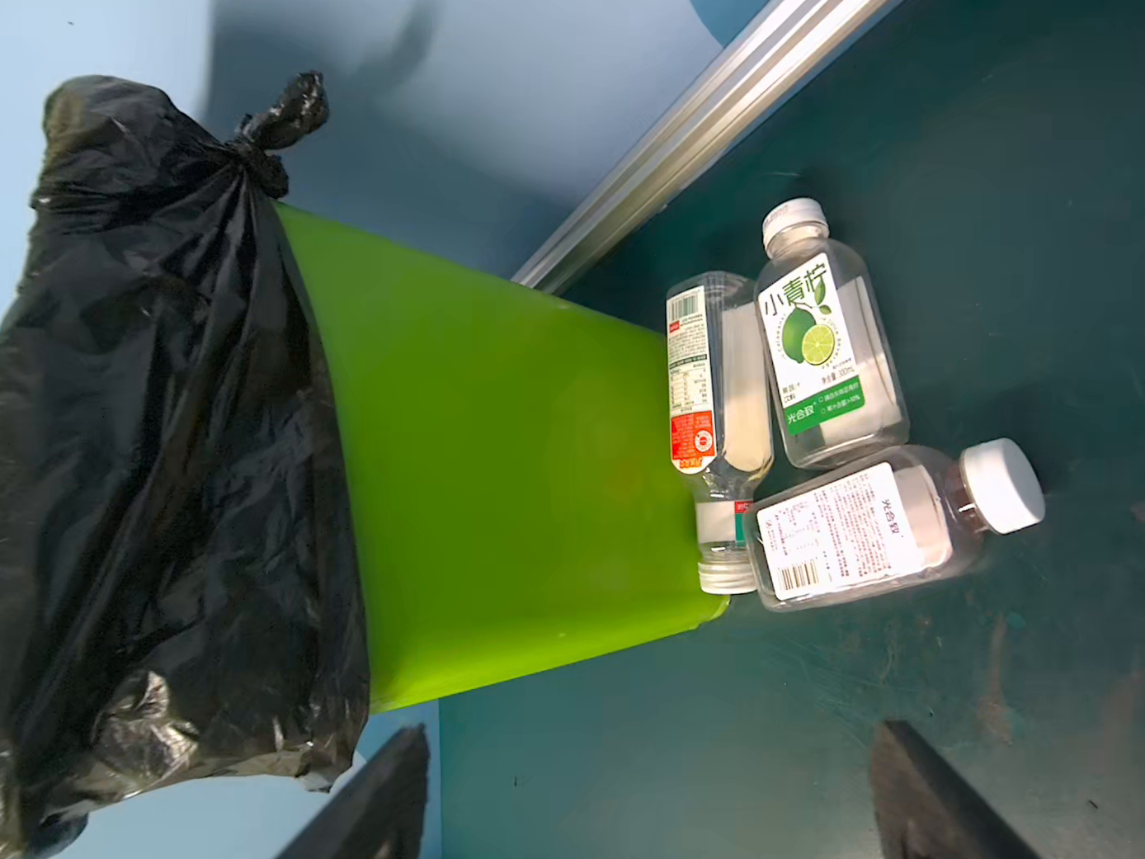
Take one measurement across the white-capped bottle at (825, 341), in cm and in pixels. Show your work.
Real size ≈ 16.1 cm
Edges: (793, 199), (852, 459)
Size in the image = √((852 - 793)² + (459 - 199)²) = 267 px
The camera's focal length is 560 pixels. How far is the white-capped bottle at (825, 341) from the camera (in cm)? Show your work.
Depth = focal length × real size / size in the image = 560 × 16.1 / 267 = 33.8 cm
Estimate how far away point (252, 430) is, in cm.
24.0
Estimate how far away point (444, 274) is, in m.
0.345
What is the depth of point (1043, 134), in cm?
28.4
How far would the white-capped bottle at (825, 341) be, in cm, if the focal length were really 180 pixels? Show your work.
Depth = focal length × real size / size in the image = 180 × 16.1 / 267 = 10.9 cm
